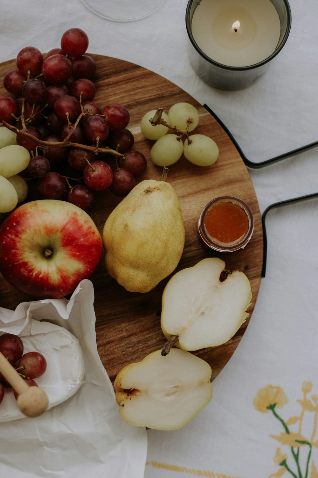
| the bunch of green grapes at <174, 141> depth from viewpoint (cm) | 48.2 |
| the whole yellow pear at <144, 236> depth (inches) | 17.7 |
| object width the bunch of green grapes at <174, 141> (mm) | 55 |
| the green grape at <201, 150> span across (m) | 0.025 |
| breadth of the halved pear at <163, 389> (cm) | 6.5 |
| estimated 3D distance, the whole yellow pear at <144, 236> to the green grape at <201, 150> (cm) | 9.0 |
